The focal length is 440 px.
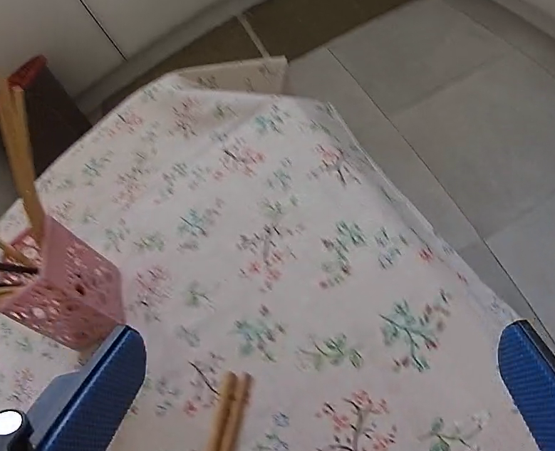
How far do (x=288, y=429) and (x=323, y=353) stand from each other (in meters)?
0.056

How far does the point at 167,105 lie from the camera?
0.523 metres

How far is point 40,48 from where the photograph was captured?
41.71 inches

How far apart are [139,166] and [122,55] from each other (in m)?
0.860

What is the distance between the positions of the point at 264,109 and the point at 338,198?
158mm

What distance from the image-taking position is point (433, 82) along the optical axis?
736mm

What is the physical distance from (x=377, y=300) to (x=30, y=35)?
3.994 feet

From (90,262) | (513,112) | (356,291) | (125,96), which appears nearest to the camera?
(356,291)

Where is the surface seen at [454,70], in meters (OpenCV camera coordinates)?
(0.322, -0.285, 0.726)

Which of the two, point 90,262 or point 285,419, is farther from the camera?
point 90,262

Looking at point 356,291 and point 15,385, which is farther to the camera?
point 15,385

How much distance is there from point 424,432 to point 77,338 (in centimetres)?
30.6

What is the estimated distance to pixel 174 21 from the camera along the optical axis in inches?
45.35

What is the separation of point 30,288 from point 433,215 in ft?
1.685

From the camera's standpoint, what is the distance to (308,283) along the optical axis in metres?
0.315

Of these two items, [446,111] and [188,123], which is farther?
[446,111]

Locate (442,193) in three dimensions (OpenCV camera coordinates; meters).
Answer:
(0.240, -0.046, 0.609)

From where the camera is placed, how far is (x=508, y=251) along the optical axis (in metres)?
0.519

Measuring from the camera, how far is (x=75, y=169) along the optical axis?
548mm

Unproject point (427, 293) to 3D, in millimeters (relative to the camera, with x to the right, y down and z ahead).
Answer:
(95, 45, 269)

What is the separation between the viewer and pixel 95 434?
83mm

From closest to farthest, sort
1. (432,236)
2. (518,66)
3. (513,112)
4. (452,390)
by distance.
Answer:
(452,390) → (432,236) → (513,112) → (518,66)

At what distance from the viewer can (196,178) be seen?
0.436 m
